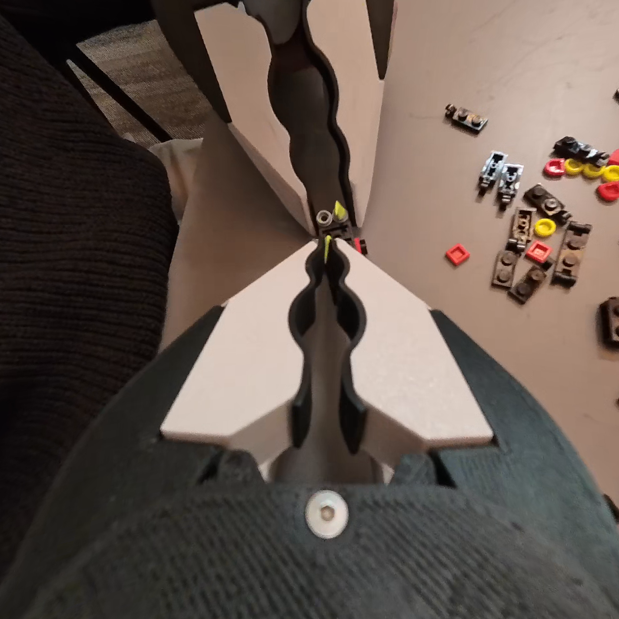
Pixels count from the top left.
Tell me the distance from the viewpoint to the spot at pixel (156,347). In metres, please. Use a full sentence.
The estimated depth of the spot at pixel (156,347) from the camera is 0.201m.
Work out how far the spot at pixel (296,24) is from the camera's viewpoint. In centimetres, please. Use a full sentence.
From the lens, the spot at pixel (296,24) is about 15.7cm away.
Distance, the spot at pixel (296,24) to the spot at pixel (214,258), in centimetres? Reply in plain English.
Straight-line distance, the spot at pixel (296,24) to the spot at pixel (214,258): 12.8cm.
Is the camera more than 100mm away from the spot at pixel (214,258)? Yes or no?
yes
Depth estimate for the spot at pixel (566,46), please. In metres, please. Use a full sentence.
The spot at pixel (566,46) has a depth from the camera of 0.161m.
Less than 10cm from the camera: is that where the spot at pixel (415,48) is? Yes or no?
no
